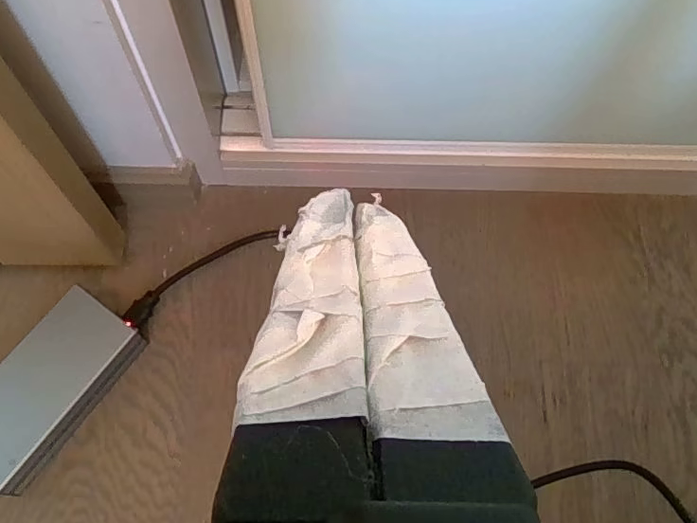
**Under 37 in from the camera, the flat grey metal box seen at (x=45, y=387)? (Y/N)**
Y

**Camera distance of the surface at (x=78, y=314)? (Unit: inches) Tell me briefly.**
Approximately 26.8 in.

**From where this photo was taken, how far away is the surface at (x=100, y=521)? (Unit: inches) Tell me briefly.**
Close to 25.3 in.

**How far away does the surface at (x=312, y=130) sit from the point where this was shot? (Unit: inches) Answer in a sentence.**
The surface at (x=312, y=130) sits about 29.0 in away.

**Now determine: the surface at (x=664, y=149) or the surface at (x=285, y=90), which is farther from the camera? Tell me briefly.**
Farther: the surface at (x=664, y=149)

